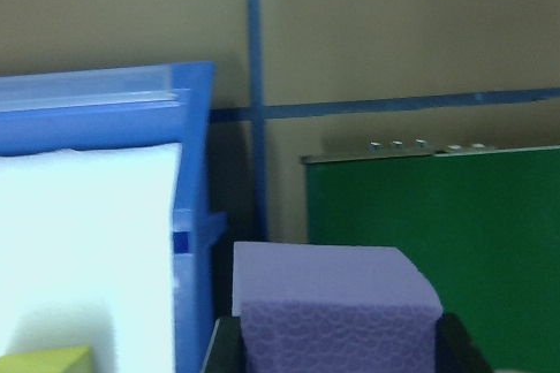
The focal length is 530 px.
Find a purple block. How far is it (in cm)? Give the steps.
Location: (339, 320)
Edge pixels: (243, 335), (433, 335)
Span in the image = 433 − 243 = 190 px
Physical span ≈ 5.0 cm
Depth = focal length × physical span ÷ span in the image = 530 × 5.0 ÷ 190 = 13.9 cm
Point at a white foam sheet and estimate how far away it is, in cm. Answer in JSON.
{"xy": [59, 248], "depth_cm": 35.4}
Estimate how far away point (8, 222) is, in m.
0.354
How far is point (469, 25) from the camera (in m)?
0.399
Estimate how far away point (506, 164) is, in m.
0.326
